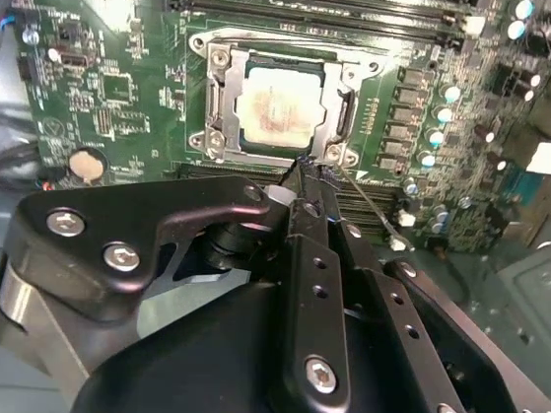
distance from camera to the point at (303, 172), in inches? 5.9
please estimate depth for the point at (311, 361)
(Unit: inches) 2.5
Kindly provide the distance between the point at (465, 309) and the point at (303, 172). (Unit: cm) 14.9
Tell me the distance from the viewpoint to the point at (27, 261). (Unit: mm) 66
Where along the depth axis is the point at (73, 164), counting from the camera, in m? 0.237
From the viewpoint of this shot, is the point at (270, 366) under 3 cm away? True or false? False.
